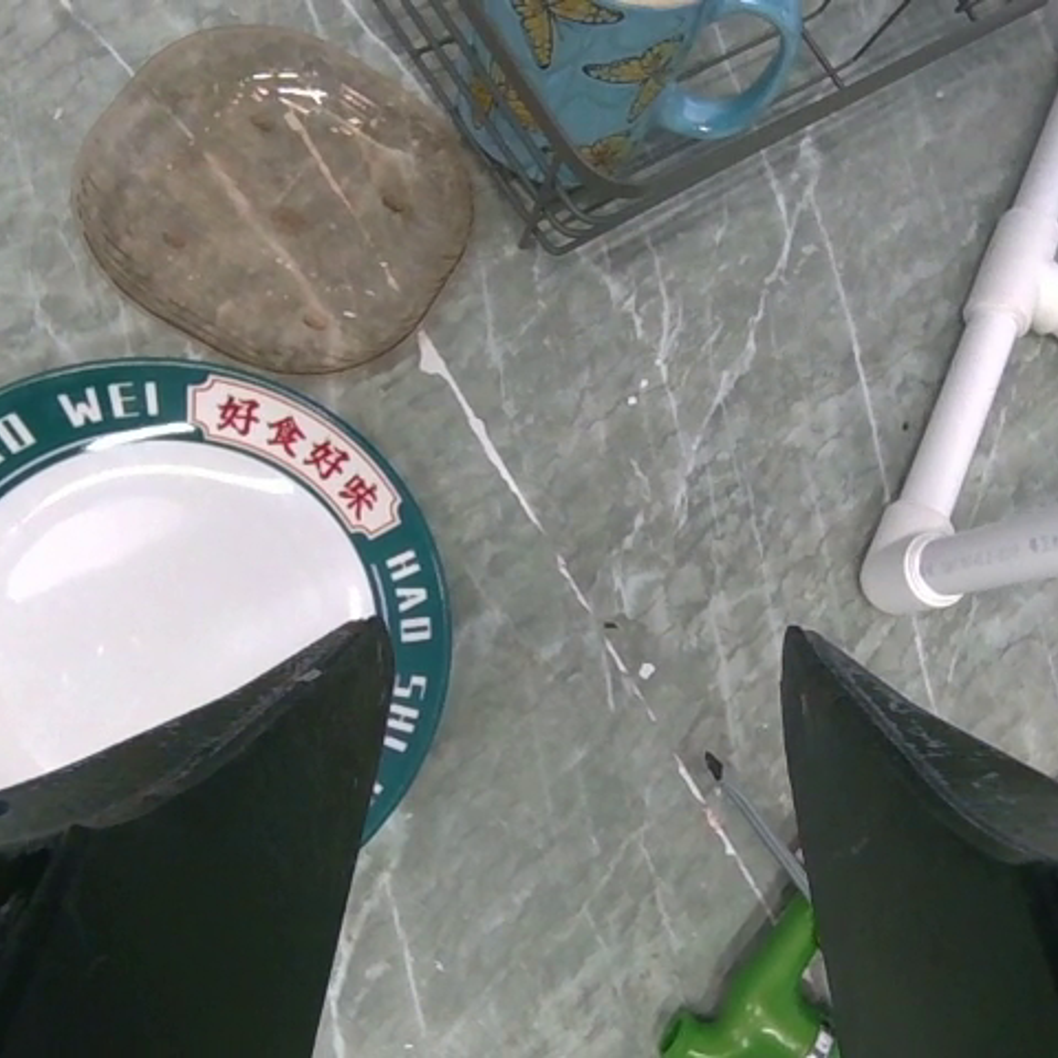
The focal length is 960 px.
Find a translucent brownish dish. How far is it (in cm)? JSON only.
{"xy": [276, 188], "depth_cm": 40.0}
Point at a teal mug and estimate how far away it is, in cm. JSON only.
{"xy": [618, 67], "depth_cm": 34.2}
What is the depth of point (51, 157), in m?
0.374
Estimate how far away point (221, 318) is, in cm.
38.2
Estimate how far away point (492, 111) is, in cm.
38.2
